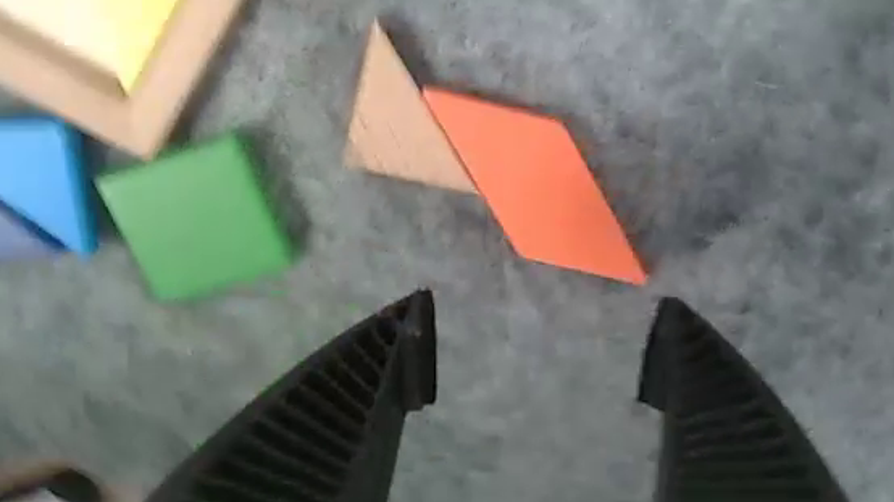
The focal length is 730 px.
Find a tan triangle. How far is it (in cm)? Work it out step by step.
Location: (394, 121)
Edges: (345, 153), (426, 106)
Apparent size = √((426 − 345)² + (153 − 106)²) = 94 px
Actual size ≈ 2.2 cm
Depth = focal length × actual size / apparent size = 730 × 2.2 / 94 = 17.1 cm
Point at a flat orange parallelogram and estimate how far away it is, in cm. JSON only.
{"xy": [534, 184], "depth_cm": 17.5}
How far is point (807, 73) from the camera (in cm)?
18.0
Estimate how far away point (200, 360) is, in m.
0.192
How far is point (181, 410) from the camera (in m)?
0.197
